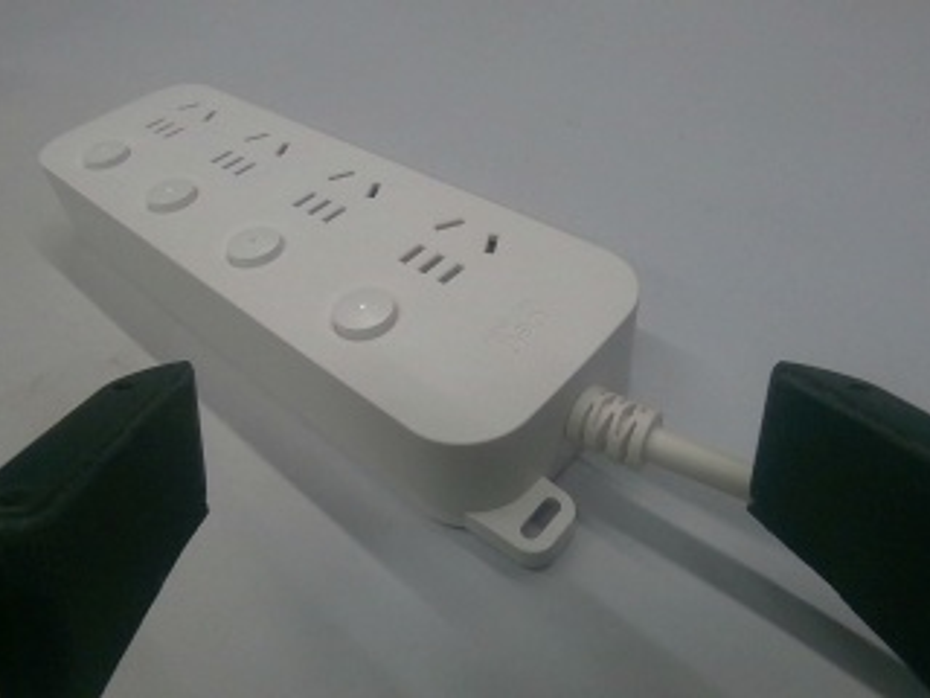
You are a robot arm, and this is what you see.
Q: From this photo, how wide is the white power strip? Tell me briefly.
A: Close to 0.074 metres.
Q: For this image, determine the depth of the white power strip. Tell me briefly.
A: The white power strip sits about 0.142 metres away.
